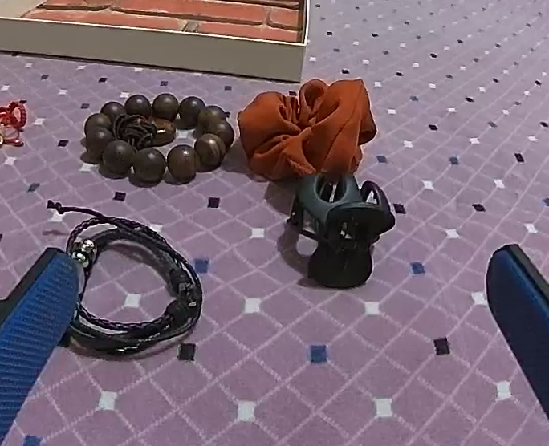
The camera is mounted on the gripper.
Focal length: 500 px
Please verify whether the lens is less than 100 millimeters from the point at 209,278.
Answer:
No
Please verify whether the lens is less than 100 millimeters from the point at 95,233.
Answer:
No
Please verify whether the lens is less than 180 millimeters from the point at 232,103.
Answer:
No
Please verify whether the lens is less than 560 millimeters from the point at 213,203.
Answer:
Yes
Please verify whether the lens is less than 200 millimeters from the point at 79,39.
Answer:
No
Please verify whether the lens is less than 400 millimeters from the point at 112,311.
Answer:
Yes
